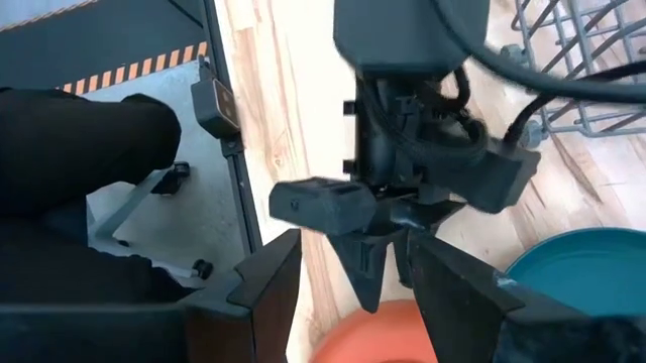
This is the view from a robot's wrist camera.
> Using depth, how far is the surface at <442, 337> from the surface at <331, 277>? Answer in meters. Roughly is fine. Number only.
0.23
> Using depth, how far is the surface at <277, 322> from the surface at <397, 345>? Answer in meters. Roughly is fine. Number only.
0.20
> Using depth, how far is the surface at <439, 256> from the surface at <286, 337>? Answer in meters. Roughly is fine. Number only.
0.04
